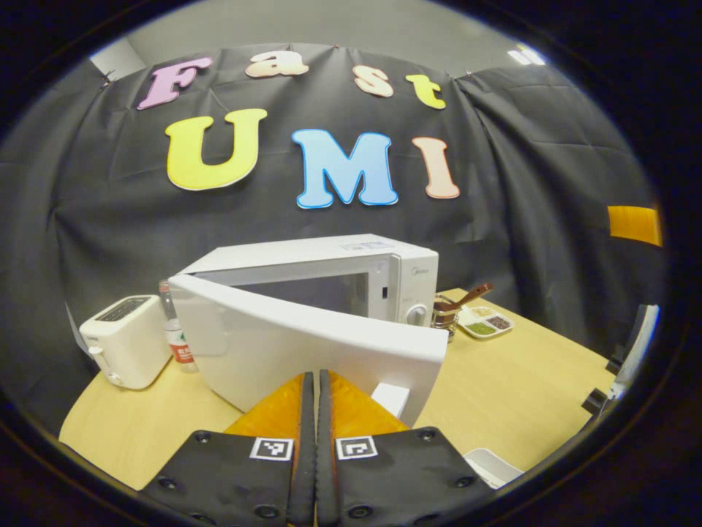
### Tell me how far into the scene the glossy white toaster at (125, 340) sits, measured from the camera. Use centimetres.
26.4 cm

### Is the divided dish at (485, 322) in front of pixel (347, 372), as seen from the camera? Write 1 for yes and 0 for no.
0

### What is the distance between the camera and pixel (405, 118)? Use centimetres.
78.3 cm

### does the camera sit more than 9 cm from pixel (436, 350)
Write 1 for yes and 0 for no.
1

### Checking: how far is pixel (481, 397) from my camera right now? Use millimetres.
320 mm

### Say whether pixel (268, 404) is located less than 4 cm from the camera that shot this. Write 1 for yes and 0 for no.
0

